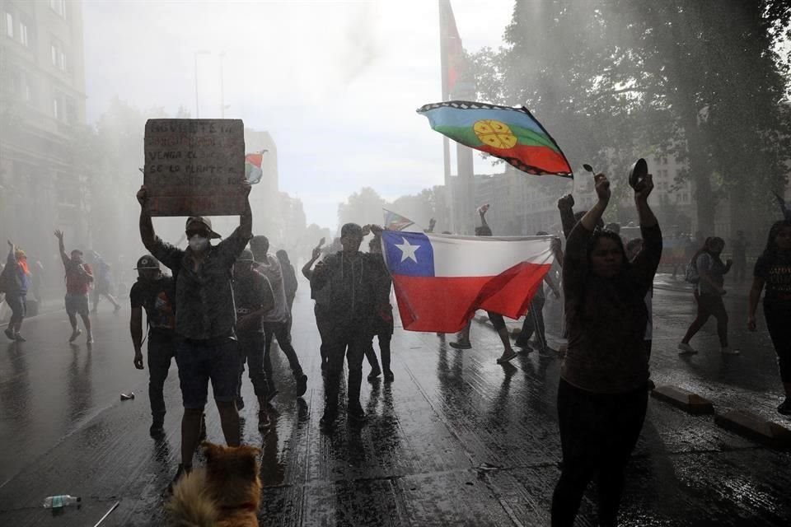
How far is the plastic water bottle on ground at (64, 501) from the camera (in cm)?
400.8
